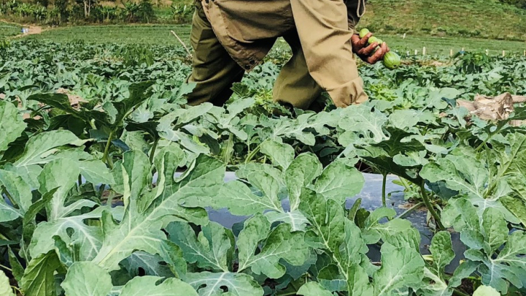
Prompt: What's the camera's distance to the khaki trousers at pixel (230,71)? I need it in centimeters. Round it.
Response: 341 cm.

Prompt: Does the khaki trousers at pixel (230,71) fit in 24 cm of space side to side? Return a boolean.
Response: False

